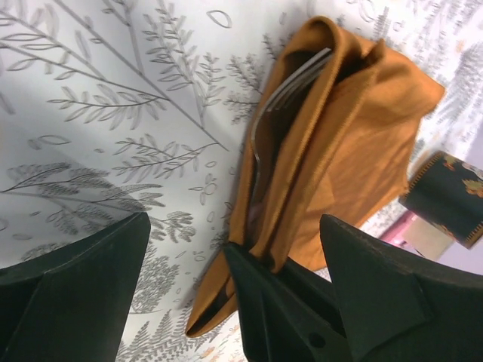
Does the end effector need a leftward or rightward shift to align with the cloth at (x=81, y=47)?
left
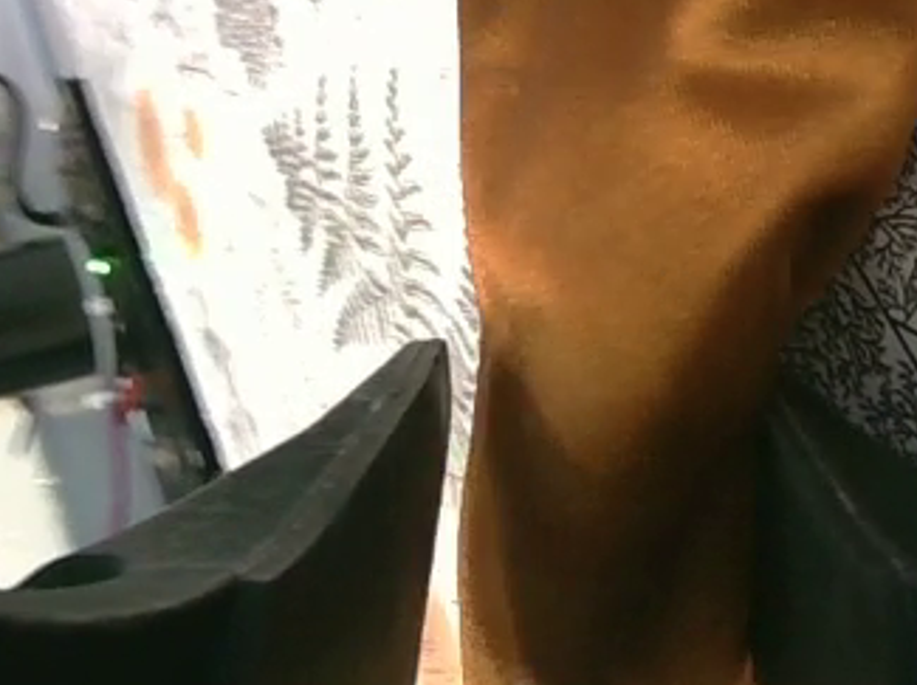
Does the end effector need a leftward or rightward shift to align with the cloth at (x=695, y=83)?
right
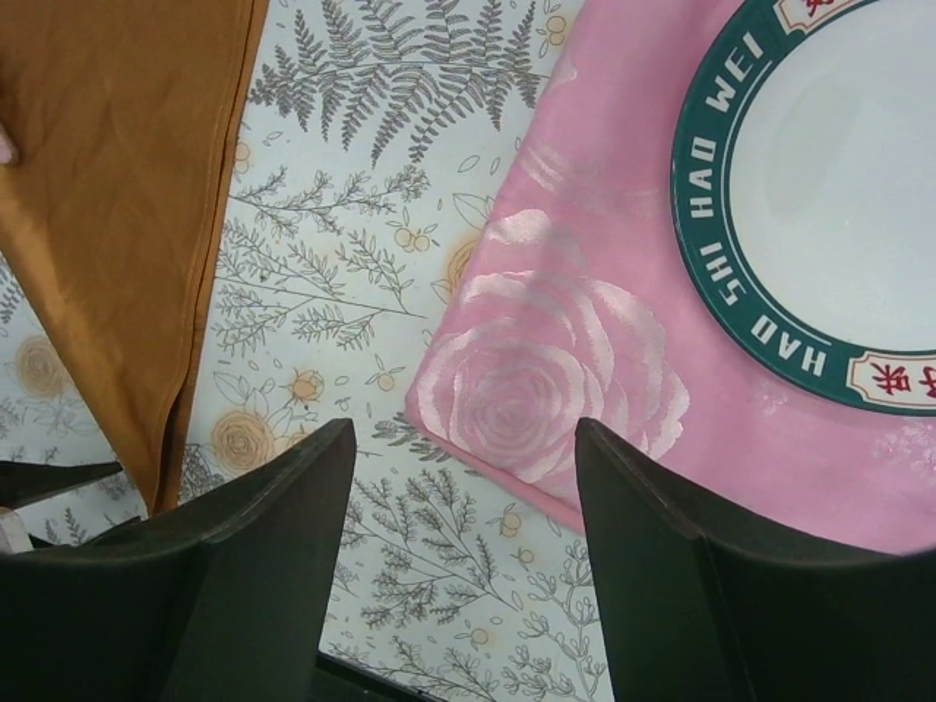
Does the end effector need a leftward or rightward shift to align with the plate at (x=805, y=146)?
right
